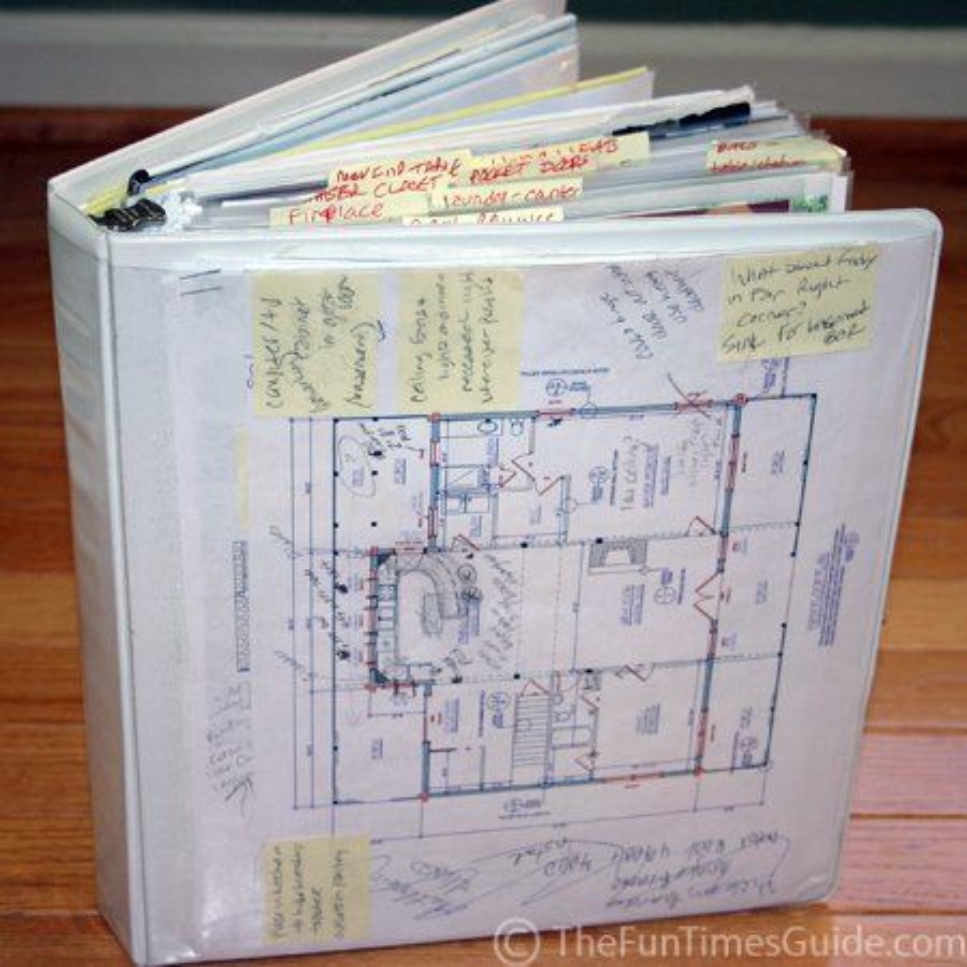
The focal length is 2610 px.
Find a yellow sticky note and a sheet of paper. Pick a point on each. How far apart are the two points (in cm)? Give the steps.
Yellow sticky note: at (557, 160), depth ≈ 81.4 cm
Sheet of paper: at (531, 585), depth ≈ 83.3 cm
Gap in the image plane ≈ 13.4 cm
Depth gap = 83.3 - 81.4 = 1.9 cm
Total distance = √(gap in the image plane² + depth gap²) = √(13.4² + 1.9²) = 13.5 cm
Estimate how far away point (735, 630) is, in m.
0.86
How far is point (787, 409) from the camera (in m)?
0.82
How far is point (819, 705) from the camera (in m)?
0.88
